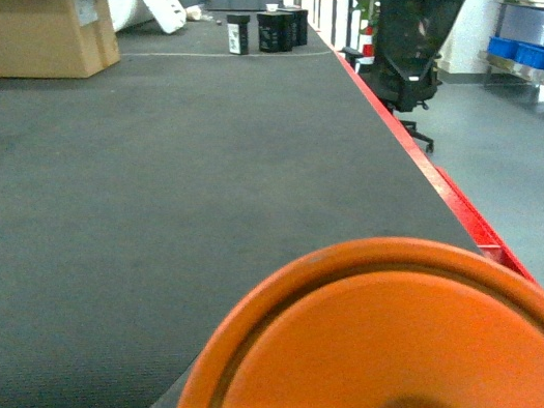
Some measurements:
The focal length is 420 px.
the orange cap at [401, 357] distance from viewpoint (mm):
74
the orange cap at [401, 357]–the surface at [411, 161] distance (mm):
680
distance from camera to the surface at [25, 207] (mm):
583
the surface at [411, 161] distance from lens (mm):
709
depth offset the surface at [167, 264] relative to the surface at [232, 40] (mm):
-1040
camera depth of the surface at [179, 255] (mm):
480
